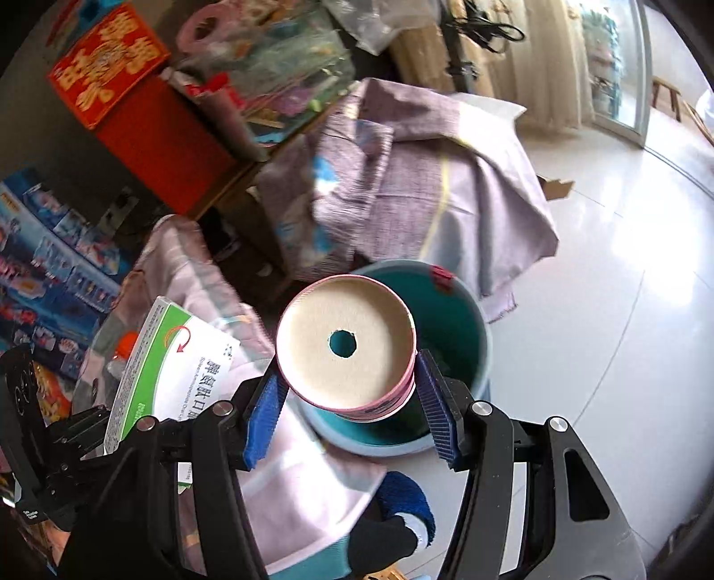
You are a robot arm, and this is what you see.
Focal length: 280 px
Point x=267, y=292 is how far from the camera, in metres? 0.798
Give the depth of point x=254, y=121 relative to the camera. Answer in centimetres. 46.4
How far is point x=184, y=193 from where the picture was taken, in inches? 22.1
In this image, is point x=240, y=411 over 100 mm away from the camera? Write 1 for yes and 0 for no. 0
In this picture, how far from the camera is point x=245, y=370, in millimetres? 280
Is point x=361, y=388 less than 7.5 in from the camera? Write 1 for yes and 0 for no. 1
